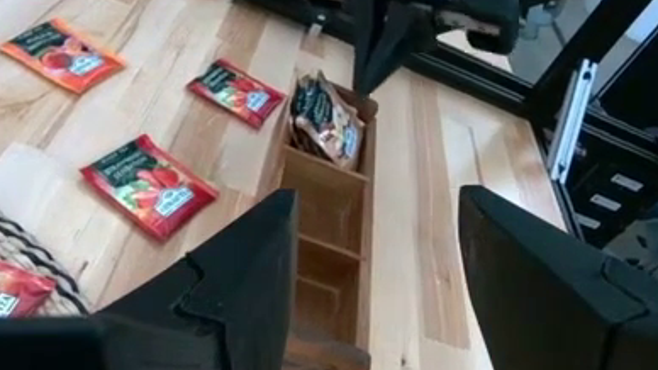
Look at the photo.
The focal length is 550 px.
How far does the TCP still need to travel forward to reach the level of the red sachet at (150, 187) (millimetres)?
Something like 248 millimetres.
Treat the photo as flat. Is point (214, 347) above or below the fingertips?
In the photo, point (214, 347) is below the fingertips.
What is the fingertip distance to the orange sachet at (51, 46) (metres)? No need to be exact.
approx 0.42 metres
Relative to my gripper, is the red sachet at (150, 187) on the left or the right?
I'm going with left.
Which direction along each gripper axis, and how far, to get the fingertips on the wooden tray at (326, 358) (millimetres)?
In the end effector's own frame, reaching the wooden tray at (326, 358) takes a move of 14 millimetres left, 156 millimetres down and 125 millimetres forward.
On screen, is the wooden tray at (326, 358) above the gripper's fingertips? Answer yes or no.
No.
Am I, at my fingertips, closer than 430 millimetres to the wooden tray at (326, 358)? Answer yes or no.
Yes.
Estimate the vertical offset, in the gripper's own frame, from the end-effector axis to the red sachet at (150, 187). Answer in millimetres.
For the arm to point straight at the red sachet at (150, 187), its up/down shift in the end effector's frame is 121 millimetres down.
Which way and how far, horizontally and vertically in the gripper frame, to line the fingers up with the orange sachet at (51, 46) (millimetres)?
It's 242 millimetres left and 42 millimetres down in the gripper's frame.
